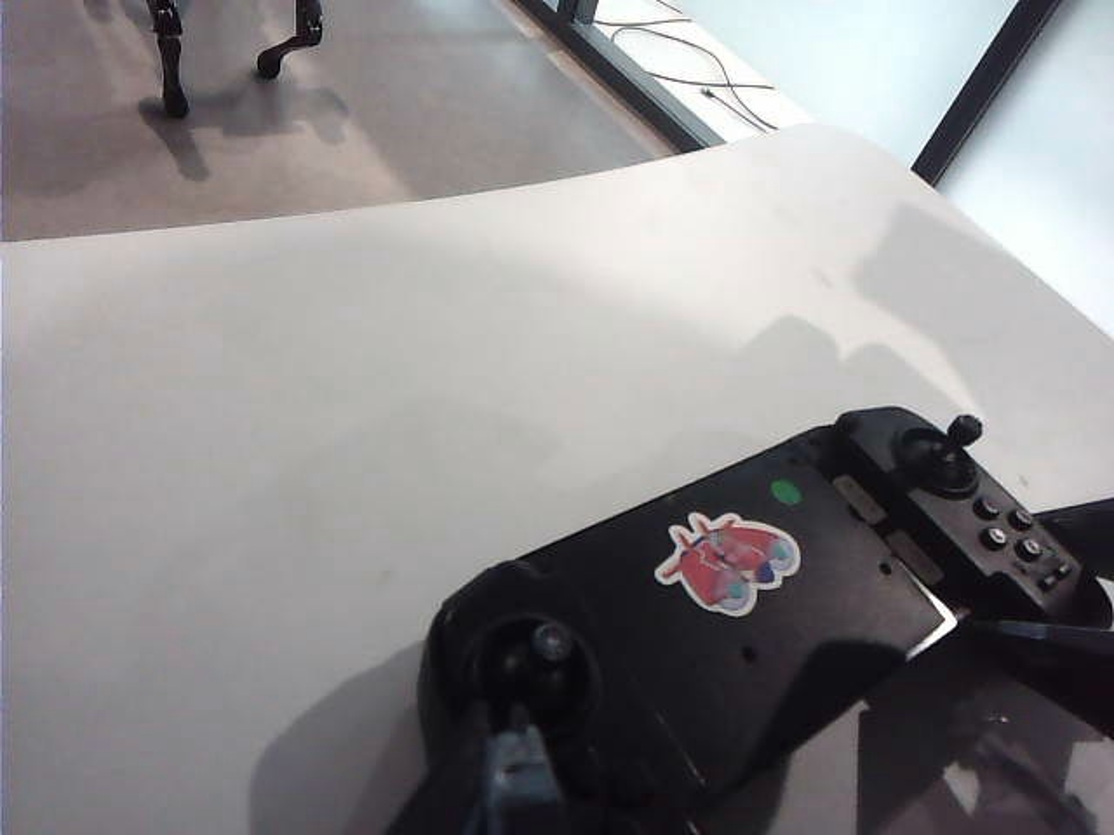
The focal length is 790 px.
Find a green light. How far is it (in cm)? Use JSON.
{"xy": [784, 487], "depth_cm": 26.8}
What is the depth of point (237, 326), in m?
0.288
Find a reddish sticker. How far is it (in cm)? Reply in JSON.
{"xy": [724, 557], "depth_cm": 24.0}
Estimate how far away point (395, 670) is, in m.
0.224
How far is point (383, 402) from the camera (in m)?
0.284
